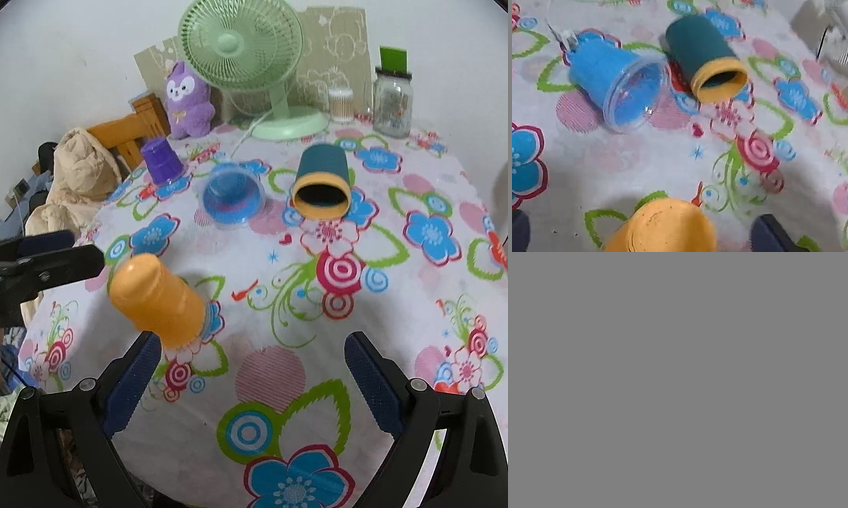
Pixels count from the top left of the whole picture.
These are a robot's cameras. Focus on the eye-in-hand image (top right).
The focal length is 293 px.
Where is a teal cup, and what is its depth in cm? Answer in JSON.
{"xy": [704, 59], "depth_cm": 29.7}
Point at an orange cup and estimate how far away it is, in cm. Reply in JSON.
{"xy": [659, 250], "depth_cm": 14.9}
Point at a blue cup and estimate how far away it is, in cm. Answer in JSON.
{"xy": [617, 84], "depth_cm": 23.9}
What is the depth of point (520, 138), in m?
0.266
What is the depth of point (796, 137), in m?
0.322
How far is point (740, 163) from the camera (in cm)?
28.8
